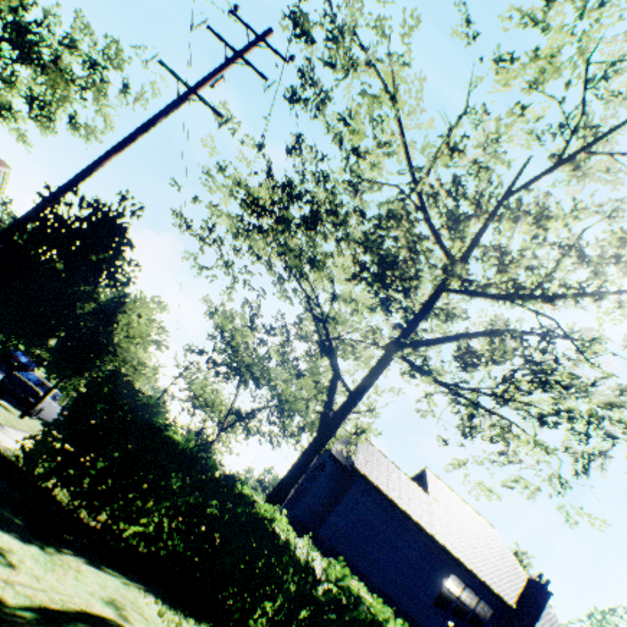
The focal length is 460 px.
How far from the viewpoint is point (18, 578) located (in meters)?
5.10

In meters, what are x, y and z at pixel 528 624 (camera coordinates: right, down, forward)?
(9.93, 14.49, 20.71)

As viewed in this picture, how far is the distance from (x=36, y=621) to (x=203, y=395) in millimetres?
58916

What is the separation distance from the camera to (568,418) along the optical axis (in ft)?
36.1

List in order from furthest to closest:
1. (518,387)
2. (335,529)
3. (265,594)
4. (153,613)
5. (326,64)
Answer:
(335,529) > (518,387) > (326,64) > (265,594) > (153,613)

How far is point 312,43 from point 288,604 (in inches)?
551

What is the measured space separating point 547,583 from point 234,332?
110 ft

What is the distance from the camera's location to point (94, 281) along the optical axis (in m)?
12.2

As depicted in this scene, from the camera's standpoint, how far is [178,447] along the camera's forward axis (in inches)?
419

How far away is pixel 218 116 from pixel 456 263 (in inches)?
259

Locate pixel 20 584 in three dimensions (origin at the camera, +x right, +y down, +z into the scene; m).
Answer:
(-3.57, 3.30, 5.02)

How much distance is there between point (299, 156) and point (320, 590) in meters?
10.9

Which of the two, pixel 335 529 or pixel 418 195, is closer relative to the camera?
pixel 418 195

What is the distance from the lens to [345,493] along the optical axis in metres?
21.1

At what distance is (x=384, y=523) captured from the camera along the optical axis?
68.8 ft

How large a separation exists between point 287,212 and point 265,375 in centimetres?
3467

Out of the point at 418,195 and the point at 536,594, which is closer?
the point at 418,195

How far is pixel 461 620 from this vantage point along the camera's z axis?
3064cm

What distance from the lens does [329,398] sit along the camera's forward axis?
14.2m

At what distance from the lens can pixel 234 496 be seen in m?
10.3

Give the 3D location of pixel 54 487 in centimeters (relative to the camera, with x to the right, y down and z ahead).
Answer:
(-580, 390, 949)

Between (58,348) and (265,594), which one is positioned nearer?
(265,594)

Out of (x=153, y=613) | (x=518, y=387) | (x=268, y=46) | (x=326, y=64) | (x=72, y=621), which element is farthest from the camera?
(x=518, y=387)
